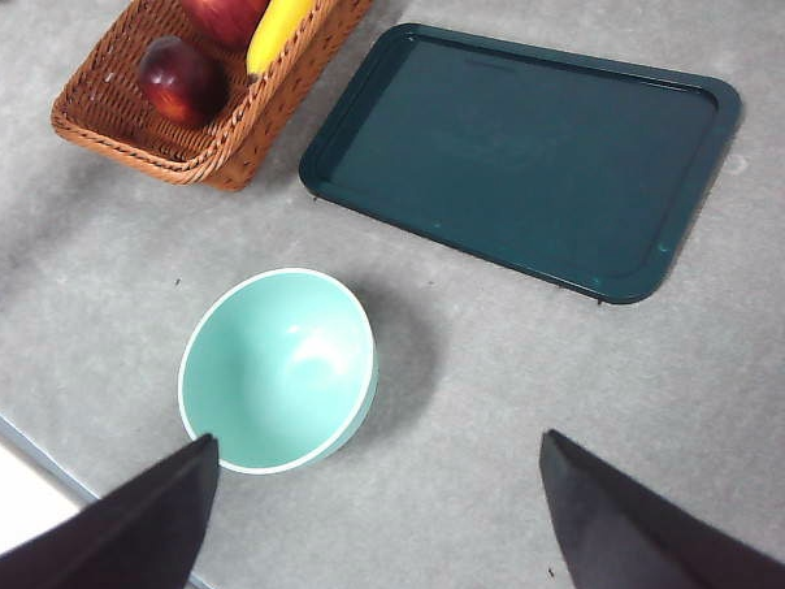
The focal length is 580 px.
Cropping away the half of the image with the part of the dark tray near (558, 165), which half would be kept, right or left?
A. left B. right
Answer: A. left
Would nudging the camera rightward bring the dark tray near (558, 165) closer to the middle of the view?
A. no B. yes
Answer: B. yes
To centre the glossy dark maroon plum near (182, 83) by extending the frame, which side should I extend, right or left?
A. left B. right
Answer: A. left
